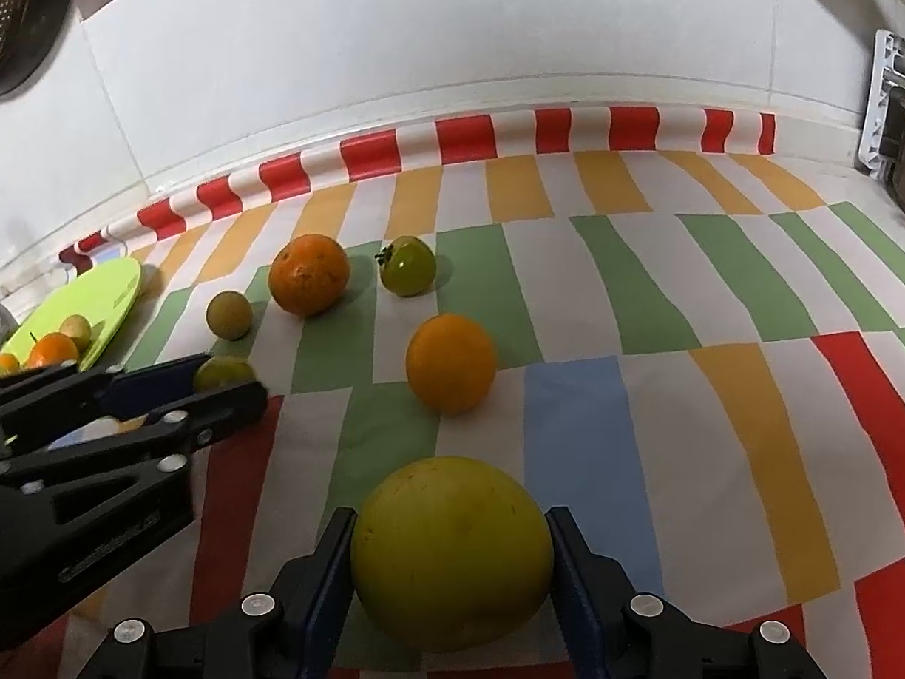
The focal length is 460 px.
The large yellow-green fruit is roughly 4.6 centimeters across.
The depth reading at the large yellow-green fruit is 8.9 centimeters.
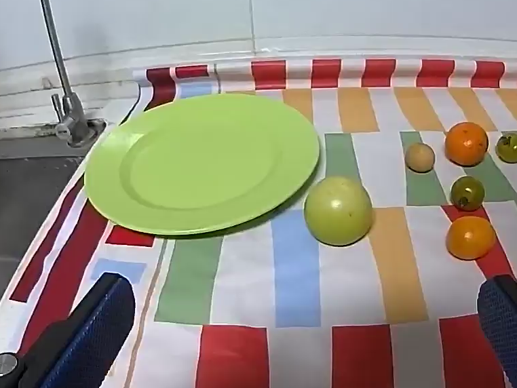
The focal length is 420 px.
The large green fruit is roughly 4.8 centimeters across.
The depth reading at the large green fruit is 28.4 centimeters.
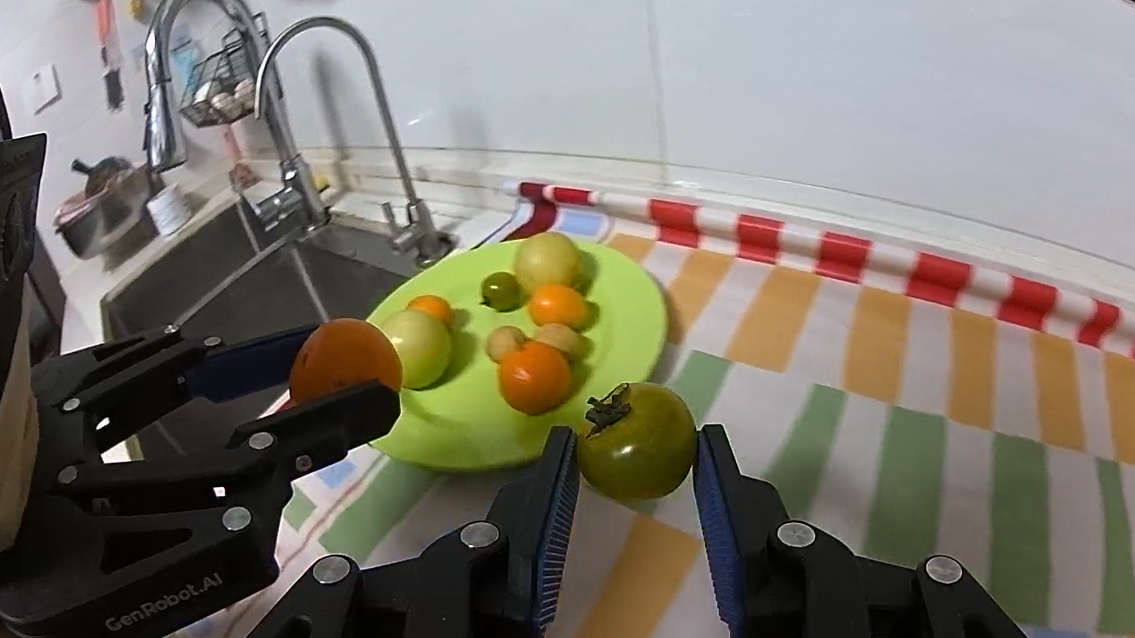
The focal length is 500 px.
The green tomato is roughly 2.7 centimeters across.
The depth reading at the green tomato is 10.4 centimeters.
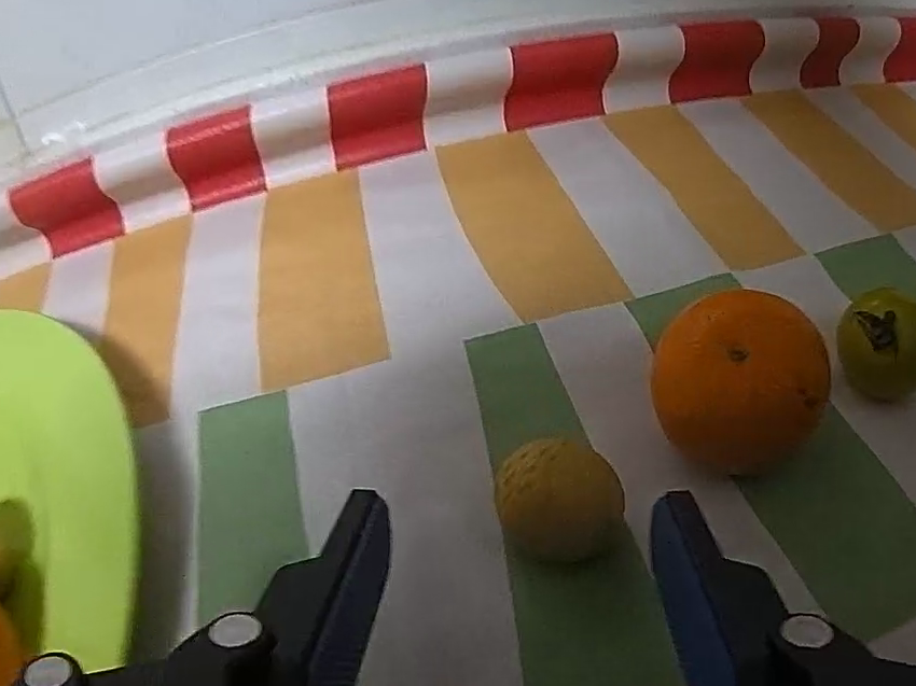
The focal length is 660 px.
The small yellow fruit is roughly 2.7 centimeters across.
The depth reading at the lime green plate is 13.8 centimeters.
